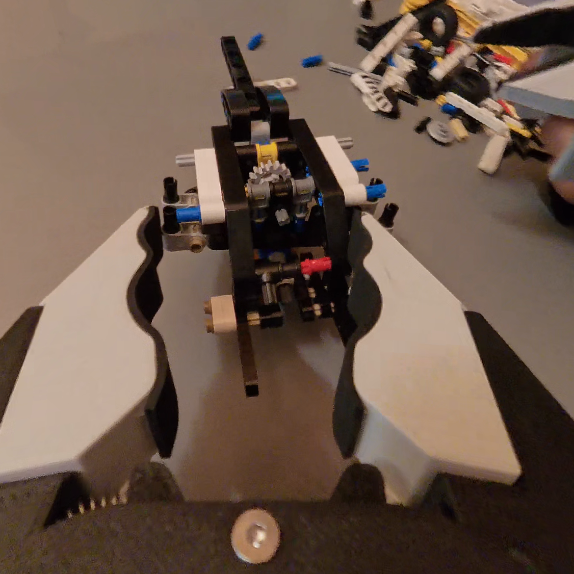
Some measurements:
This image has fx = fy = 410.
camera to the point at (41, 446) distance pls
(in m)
The point at (41, 446) sits about 0.064 m away.
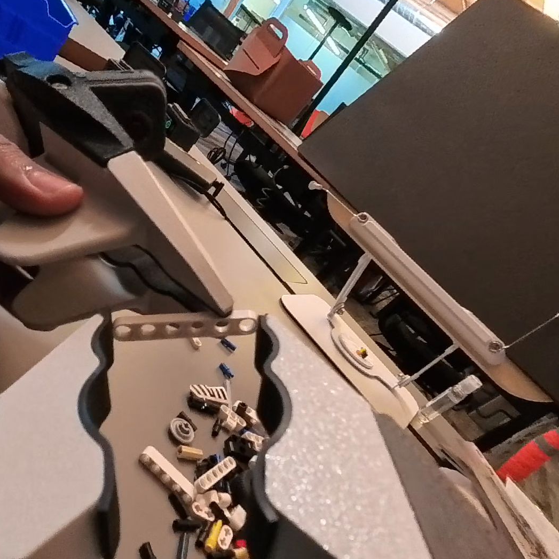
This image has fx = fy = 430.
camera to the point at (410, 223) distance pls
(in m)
The point at (410, 223) sits about 0.538 m away.
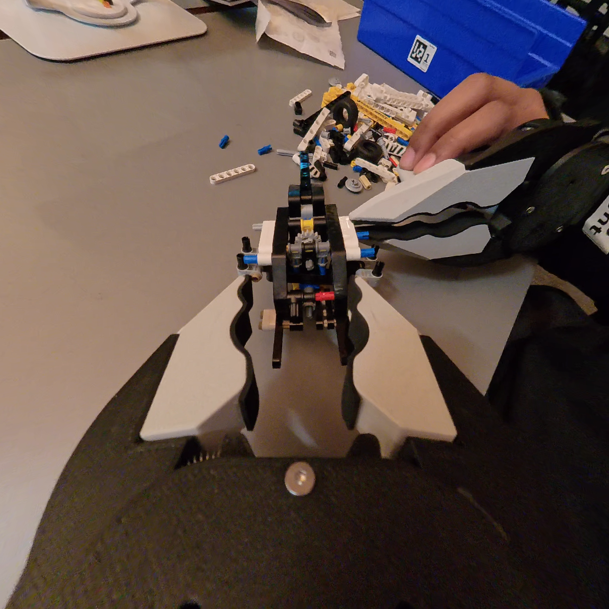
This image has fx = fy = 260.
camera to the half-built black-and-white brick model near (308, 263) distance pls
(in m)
The half-built black-and-white brick model near (308, 263) sits about 0.148 m away.
